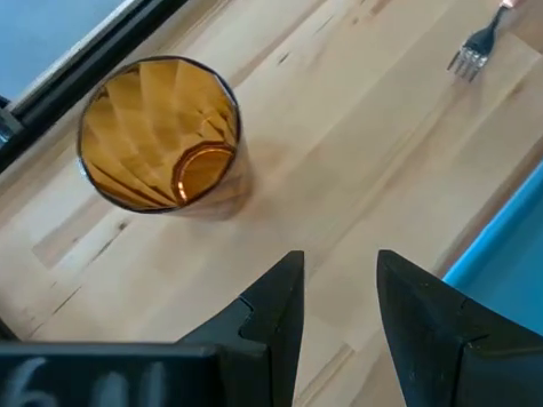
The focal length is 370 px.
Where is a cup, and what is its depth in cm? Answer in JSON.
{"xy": [160, 132], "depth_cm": 26.5}
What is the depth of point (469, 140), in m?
0.313
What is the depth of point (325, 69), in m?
0.328
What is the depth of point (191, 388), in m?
0.036
